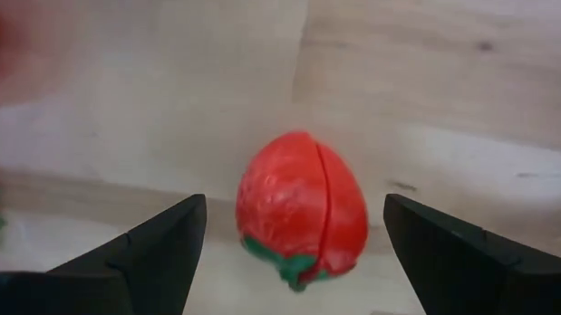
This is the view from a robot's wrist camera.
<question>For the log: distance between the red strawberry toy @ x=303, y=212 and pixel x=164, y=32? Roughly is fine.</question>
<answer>Straight-line distance, the red strawberry toy @ x=303, y=212 to pixel x=164, y=32: 8 centimetres.</answer>
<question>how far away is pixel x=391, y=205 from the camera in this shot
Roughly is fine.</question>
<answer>The z-distance from the camera to pixel x=391, y=205 is 10 centimetres.</answer>
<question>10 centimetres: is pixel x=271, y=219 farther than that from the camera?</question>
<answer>Nope.</answer>
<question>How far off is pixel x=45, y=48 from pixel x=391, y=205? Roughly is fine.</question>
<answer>Going straight from pixel x=391, y=205 to pixel x=45, y=48 covers 14 centimetres.</answer>
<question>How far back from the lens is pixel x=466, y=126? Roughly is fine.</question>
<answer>The camera is separated from pixel x=466, y=126 by 12 centimetres.</answer>
